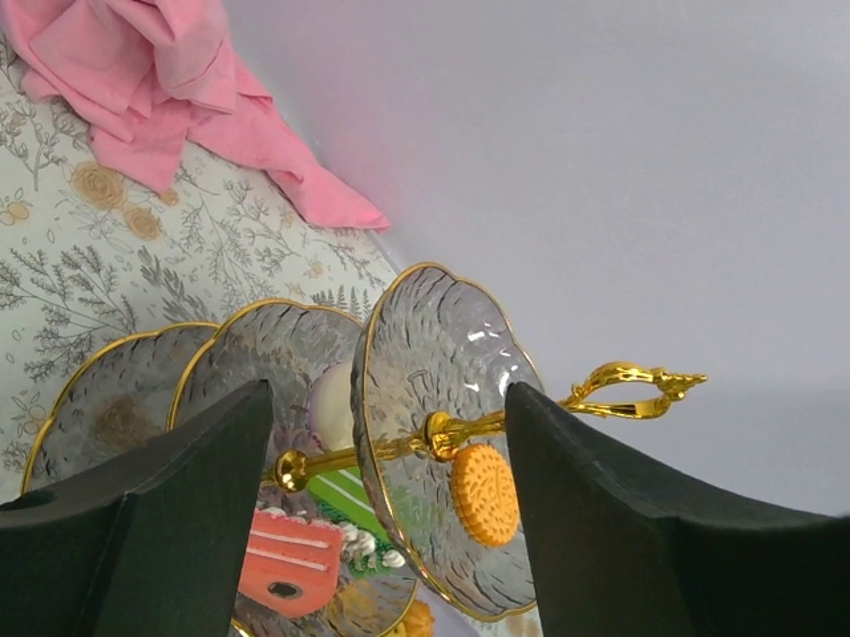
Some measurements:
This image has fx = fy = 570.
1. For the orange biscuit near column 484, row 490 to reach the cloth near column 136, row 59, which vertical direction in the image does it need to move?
up
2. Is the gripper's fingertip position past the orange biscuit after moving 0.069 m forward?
yes
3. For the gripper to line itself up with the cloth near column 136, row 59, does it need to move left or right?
left
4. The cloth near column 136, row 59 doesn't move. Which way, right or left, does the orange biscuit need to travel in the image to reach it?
left
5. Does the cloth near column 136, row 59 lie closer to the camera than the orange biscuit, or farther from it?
farther
